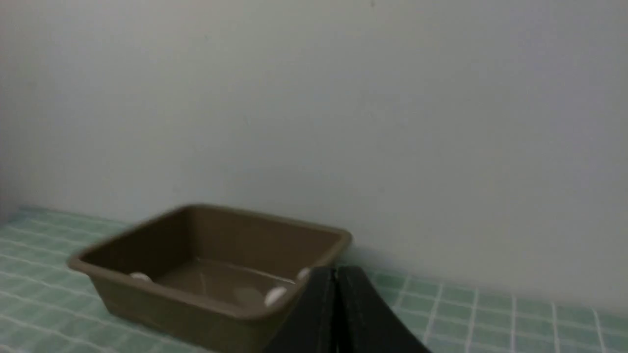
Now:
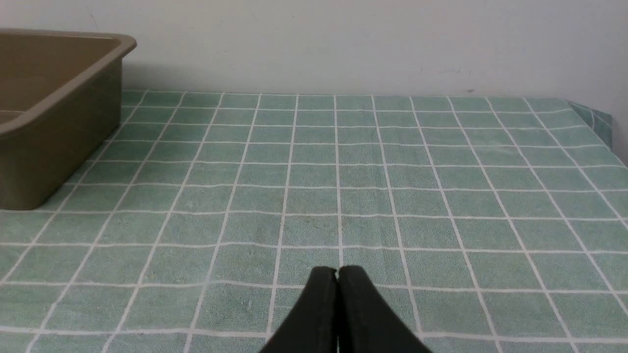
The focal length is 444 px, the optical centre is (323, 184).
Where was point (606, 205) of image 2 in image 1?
out of view
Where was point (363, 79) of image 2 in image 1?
[545, 285]
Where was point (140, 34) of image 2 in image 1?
[349, 221]
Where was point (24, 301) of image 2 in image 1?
out of view
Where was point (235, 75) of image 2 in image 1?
[421, 262]
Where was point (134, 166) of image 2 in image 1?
hidden
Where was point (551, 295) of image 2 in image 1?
out of view
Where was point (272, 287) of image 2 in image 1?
out of view
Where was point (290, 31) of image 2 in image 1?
[476, 234]
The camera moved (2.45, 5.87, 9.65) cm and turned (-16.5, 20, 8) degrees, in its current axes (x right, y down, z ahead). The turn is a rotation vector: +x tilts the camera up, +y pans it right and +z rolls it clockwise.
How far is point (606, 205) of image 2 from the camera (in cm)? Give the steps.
Match in image 1: out of view, so can't triangulate
Depth ≈ 40.0 cm
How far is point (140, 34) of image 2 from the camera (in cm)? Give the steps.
Match in image 1: (349, 221)
Lens distortion: small
With the camera's turn undone = (349, 221) rotated by (16.5, -20, -8) degrees = (184, 97)
Disparity in y = 97 − 34 = 63 px
Pixels from centre = 97 − 184 = -87 px
Depth = (focal length × move down − pixels from centre × move ahead) ÷ disparity = (444 × 5.87 − (-87) × 9.65) ÷ 63 = (2606.28 − (-839.55)) ÷ 63 = 3445.83 ÷ 63 = 54.7 cm
